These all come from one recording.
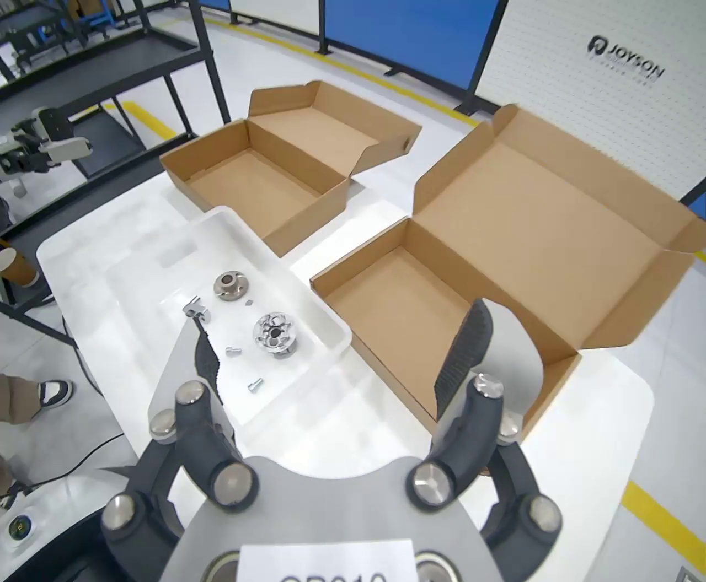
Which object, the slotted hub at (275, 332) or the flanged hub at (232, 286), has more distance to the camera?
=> flanged hub
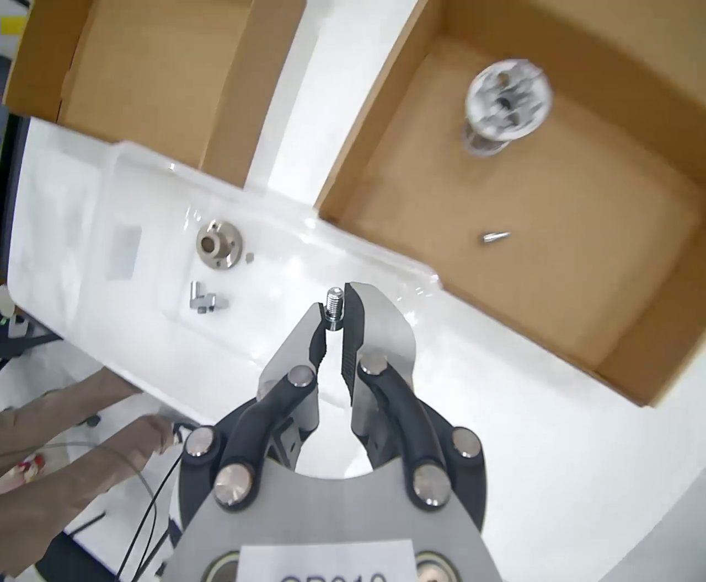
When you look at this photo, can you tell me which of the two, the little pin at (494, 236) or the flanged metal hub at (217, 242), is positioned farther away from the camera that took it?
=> flanged metal hub
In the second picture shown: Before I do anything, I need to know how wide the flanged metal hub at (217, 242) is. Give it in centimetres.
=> 5.1
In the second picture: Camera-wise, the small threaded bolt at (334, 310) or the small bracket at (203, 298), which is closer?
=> small threaded bolt
